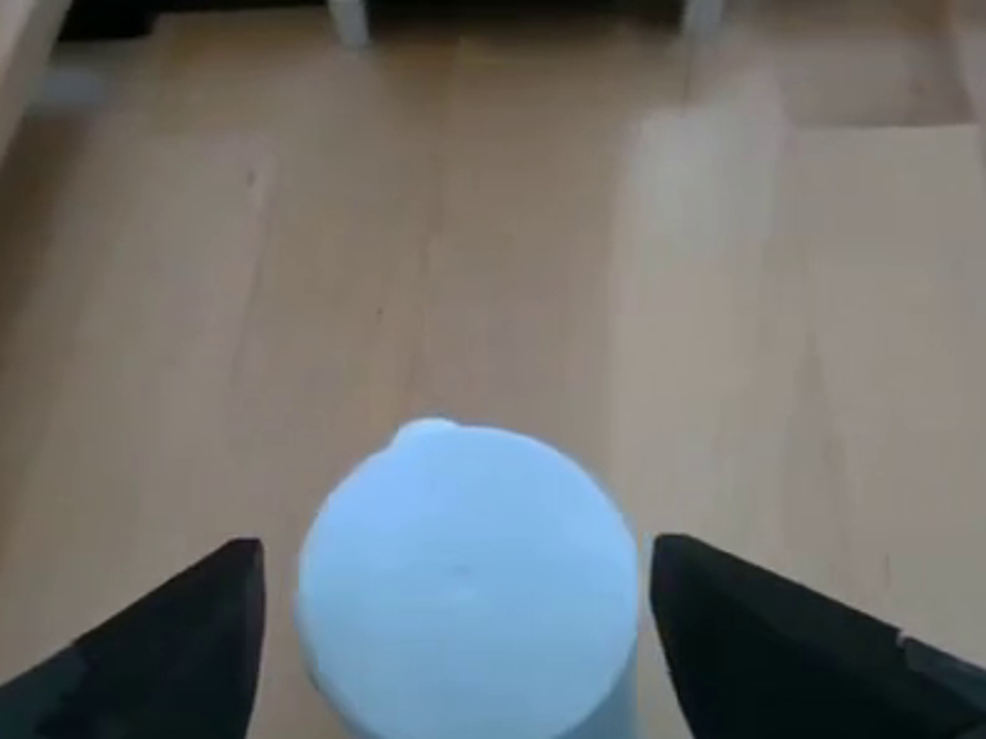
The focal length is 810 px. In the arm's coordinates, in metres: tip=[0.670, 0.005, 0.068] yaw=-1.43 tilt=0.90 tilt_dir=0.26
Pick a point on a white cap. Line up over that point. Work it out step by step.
White cap: pixel (466, 620)
Where the gripper would land: (474, 570)
Offset right in the image ≈ 0.000 m
Offset up in the image ≈ -0.014 m
Image right, in the arm's axes = (cos(yaw), sin(yaw)) = (cos(-1.43), sin(-1.43)) = (0.140, -0.990)
Image up, in the arm's axes = (-sin(yaw), cos(yaw)) = (0.990, 0.140)
Move = offset right · image right + offset up · image up = 0.000 · (0.140, -0.990) + (-0.014) · (0.990, 0.140) = (-0.014, -0.002) m
Goal = tip + move = (0.670, 0.005) + (-0.014, -0.002) = (0.656, 0.003) m
Distance to move = √((-0.014)² + (-0.002)²) = 0.014 m
Lined up to begin with (within 0.02 m)? 0.014 < 0.02, so yes
